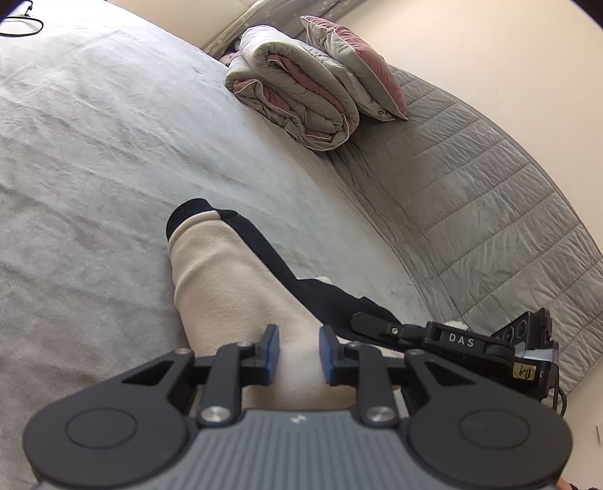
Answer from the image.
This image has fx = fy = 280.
> Depth of pixel (508, 168) from the viewer, in metres? Format: JSON
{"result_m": 0.717}
> how far away is pixel (106, 283) from the camera in this shot
Report lengths in metres. Format: JSON
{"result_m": 0.154}
> When you look at this photo, can you tell me which of the two, pixel (233, 365) or pixel (400, 333), is positioned farther away from the camera that took it? Format: JSON
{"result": "pixel (400, 333)"}
> What distance separates pixel (129, 142) from the camera, in metres? Format: JSON
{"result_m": 0.252}
